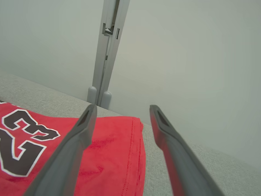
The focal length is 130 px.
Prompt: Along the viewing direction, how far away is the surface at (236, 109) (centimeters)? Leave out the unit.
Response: 56.1

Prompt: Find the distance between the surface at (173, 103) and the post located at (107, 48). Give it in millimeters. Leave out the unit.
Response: 352

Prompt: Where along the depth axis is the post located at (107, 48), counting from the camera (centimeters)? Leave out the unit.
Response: 50.7

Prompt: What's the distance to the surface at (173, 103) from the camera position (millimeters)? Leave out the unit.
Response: 588

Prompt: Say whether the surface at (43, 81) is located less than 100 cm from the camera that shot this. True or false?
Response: True

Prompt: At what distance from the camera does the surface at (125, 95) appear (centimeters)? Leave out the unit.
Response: 60.0

